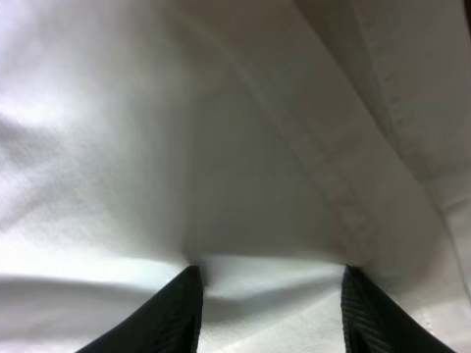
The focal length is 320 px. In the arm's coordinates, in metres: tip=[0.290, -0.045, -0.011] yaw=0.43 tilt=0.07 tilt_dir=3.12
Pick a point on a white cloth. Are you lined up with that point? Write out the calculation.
White cloth: pixel (176, 123)
Where the gripper would land: (272, 287)
Error right in the image ≈ -0.024 m
Error up in the image ≈ 0.051 m
Image right, in the arm's axes = (cos(yaw), sin(yaw)) = (cos(0.43), sin(0.43)) = (0.909, 0.417)
Image up, in the arm's axes = (-sin(yaw), cos(yaw)) = (-0.417, 0.909)
Move = error right × image right + error up × image up = -0.024 × (0.909, 0.417) + 0.051 × (-0.417, 0.909) = (-0.043, 0.036) m
Target = tip + move = (0.290, -0.045) + (-0.043, 0.036) = (0.247, -0.009) m
Length of the move = √((-0.043)² + 0.036²) = 0.056 m
Lined up (within 0.02 m)? 0.056 ≥ 0.02, so no
